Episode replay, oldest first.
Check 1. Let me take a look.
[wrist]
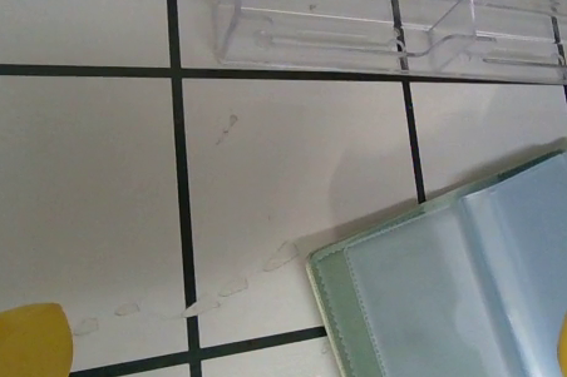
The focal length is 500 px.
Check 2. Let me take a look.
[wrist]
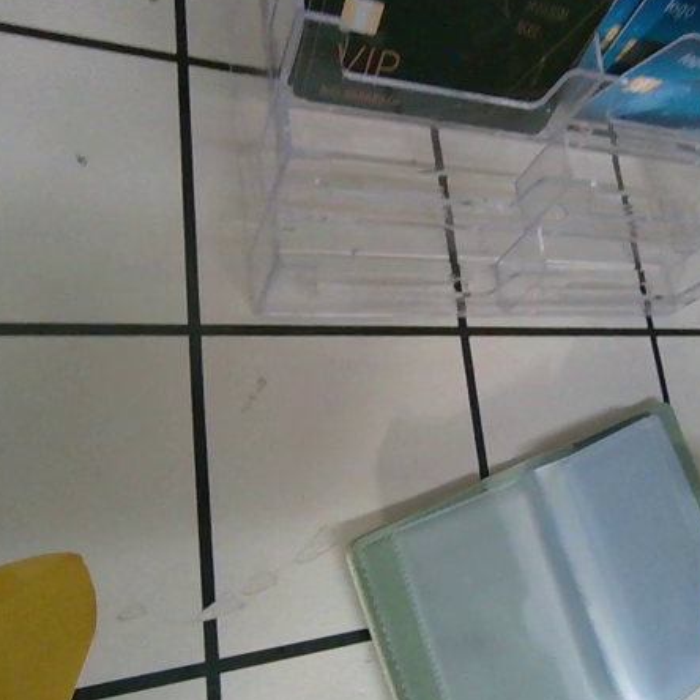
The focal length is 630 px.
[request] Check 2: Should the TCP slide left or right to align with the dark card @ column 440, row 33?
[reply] Right, judging by the image.
